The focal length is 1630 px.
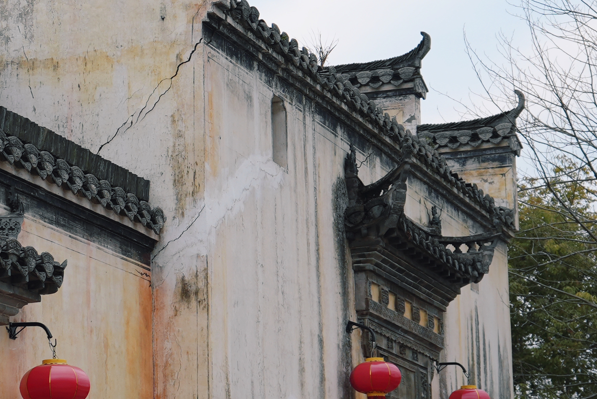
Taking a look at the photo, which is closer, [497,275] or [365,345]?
[365,345]

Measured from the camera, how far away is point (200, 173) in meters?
11.2

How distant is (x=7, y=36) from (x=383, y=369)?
4.07 metres

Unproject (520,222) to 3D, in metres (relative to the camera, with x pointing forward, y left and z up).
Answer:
(24.60, -3.27, -0.34)

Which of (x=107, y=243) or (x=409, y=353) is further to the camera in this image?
(x=409, y=353)

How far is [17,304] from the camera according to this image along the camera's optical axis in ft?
30.6

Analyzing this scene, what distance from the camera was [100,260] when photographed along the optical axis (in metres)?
10.6

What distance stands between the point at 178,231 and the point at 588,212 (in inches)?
482

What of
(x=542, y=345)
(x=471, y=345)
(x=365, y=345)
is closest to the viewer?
(x=365, y=345)

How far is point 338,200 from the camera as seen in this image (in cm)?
1379

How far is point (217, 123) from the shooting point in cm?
1146

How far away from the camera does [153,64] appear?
1132 cm

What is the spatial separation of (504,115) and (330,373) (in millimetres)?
6444

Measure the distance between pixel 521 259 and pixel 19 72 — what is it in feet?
43.6

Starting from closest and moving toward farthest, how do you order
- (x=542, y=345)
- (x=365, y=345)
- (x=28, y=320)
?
(x=28, y=320) < (x=365, y=345) < (x=542, y=345)

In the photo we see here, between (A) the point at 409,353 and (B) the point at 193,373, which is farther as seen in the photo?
(A) the point at 409,353

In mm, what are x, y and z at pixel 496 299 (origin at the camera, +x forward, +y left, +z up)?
(18511, -2200, -1109)

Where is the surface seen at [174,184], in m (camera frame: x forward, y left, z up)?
(11.26, 0.86, 0.10)

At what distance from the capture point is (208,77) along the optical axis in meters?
11.3

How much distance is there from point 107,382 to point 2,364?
1.18m

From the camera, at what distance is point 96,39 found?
11.4 meters

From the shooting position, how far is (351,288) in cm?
1391

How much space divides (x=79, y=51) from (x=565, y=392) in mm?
13250
